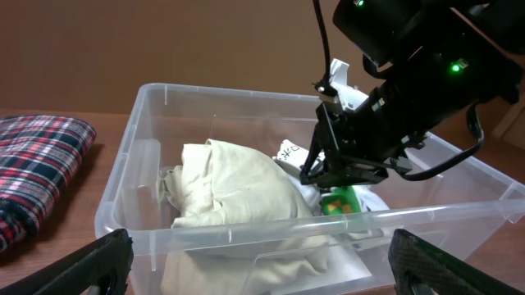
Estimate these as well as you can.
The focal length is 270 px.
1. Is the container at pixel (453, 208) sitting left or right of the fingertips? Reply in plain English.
To bring the tool in line with the container at pixel (453, 208), nudge it right.
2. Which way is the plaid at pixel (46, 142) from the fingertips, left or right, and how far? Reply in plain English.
To be in line with the plaid at pixel (46, 142), the fingertips should slide 11.1 inches left.
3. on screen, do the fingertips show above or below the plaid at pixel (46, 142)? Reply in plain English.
The fingertips appear below the plaid at pixel (46, 142) in the photo.
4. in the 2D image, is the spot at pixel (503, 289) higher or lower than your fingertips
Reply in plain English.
In the 2D image, the spot at pixel (503, 289) appears lower than the fingertips.
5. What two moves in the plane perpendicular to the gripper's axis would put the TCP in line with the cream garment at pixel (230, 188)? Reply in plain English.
The sideways and vertical offset from the gripper's axis to the cream garment at pixel (230, 188) is 1.4 inches left and 3.8 inches down.
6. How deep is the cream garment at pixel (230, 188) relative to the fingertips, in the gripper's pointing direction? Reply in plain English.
Only counting the approach direction, the cream garment at pixel (230, 188) is forward of the fingertip plane by 6.8 inches.
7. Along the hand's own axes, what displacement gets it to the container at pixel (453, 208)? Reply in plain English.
In the end effector's own frame, reaching the container at pixel (453, 208) takes a move of 6.3 inches right, 2.8 inches down and 4.2 inches forward.
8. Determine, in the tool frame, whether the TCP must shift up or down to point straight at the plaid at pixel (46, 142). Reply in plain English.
For pointing at the plaid at pixel (46, 142), the required vertical shift in the end effector's frame is down.
